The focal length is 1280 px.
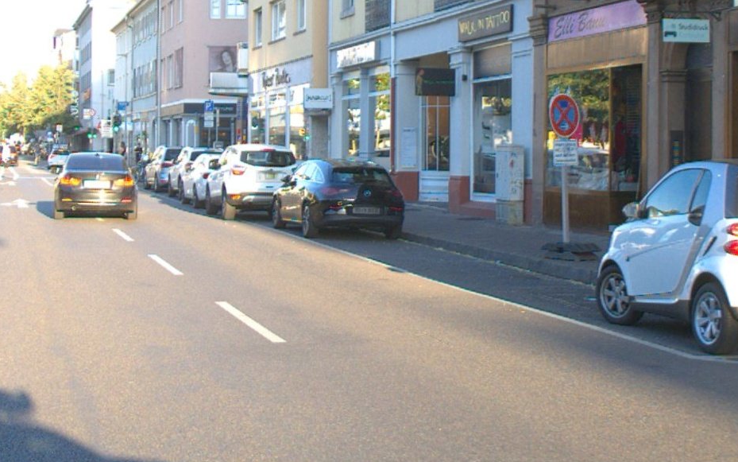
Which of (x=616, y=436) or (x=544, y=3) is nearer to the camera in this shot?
(x=616, y=436)

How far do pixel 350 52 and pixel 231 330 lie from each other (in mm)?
26525

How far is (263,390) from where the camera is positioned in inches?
334

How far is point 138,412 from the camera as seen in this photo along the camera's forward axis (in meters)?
7.76

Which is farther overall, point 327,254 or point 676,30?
point 327,254

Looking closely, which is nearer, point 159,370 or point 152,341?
point 159,370

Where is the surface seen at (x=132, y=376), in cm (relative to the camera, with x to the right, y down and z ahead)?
(-162, 94, 888)

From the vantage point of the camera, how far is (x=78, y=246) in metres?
20.7

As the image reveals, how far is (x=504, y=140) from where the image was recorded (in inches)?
1139

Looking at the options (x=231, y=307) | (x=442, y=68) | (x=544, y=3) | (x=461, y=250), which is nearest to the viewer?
(x=231, y=307)

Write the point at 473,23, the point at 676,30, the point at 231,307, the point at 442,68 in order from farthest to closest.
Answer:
the point at 442,68 → the point at 473,23 → the point at 676,30 → the point at 231,307

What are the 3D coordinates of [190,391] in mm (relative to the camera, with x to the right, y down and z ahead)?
(-1172, 995, 8475)

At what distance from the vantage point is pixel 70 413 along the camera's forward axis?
25.1 ft

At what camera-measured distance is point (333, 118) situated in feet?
131

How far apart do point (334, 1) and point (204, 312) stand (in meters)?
28.0

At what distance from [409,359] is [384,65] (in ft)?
85.1

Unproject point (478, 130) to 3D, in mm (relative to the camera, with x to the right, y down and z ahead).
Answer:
(2478, -2144, 28871)

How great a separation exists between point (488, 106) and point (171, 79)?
51.3m

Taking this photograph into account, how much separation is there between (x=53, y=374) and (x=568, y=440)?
3804mm

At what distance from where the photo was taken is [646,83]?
2041cm

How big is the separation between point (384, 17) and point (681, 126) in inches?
599

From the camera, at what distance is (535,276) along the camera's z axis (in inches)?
691

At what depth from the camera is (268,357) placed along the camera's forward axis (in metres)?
9.78
